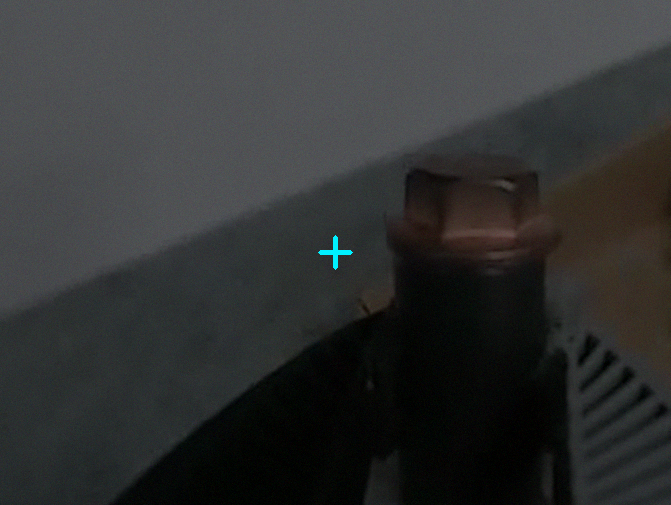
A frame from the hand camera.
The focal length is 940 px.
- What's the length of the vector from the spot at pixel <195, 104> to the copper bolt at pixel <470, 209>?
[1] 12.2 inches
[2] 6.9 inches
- 1
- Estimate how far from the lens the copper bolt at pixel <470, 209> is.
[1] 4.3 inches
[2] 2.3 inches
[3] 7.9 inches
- 1
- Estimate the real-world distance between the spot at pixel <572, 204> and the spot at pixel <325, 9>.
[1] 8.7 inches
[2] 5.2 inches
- 2
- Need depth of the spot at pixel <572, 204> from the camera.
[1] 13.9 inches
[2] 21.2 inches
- 1
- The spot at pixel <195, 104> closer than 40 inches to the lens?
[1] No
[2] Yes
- 2
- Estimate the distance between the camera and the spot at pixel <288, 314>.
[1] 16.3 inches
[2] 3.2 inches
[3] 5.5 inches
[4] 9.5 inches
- 1
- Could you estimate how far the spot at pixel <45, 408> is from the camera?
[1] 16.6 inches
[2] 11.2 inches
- 1
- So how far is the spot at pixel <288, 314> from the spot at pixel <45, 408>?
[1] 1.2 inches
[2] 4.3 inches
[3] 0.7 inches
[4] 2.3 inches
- 2
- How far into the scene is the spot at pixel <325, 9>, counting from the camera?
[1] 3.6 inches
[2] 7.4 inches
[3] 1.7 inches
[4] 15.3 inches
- 4
